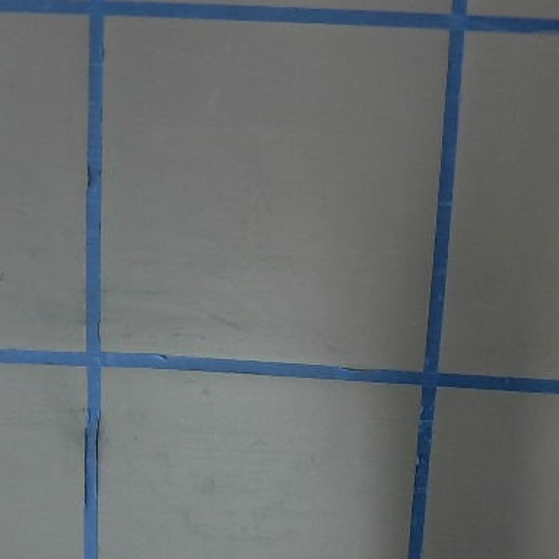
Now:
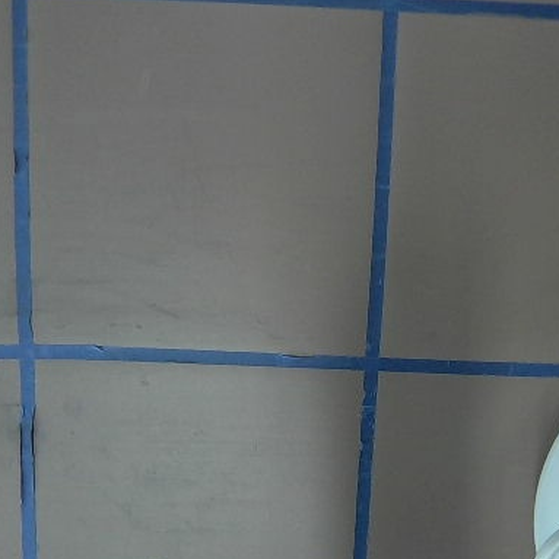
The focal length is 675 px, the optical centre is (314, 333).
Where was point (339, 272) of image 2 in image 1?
[399, 287]
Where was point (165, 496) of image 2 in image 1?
[223, 504]
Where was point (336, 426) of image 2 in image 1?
[393, 441]
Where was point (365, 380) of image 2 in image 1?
[423, 394]
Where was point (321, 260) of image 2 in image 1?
[382, 275]
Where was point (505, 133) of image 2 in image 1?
out of view
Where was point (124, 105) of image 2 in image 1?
[194, 122]
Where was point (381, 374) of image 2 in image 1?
[439, 389]
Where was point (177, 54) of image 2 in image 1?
[246, 73]
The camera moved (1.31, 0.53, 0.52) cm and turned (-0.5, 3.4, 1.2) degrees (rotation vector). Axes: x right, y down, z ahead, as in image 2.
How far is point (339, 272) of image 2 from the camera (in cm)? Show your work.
Match in image 1: (399, 287)
Lens distortion: small
Without the rotation = (399, 287) rotated by (0.5, -3.4, -1.2) degrees = (358, 280)
Shift in x = 358 - 339 = 19 px
Pixels from centre = 358 - 314 = 44 px
Depth = (focal length × move right - pixels from centre × move ahead) / shift = (675 × 1.31 - 44 × 0.52) / 19 = (884.25 - 22.88) / 19 = 861.37 / 19 = 45.3 cm
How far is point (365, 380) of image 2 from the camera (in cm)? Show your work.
Match in image 1: (423, 394)
Lens distortion: small
Without the rotation = (423, 394) rotated by (0.5, -3.4, -1.2) degrees = (383, 386)
Shift in x = 383 - 365 = 18 px
Pixels from centre = 383 - 314 = 69 px
Depth = (focal length × move right - pixels from centre × move ahead) / shift = (675 × 1.31 - 69 × 0.52) / 18 = (884.25 - 35.88) / 18 = 848.37 / 18 = 47.1 cm
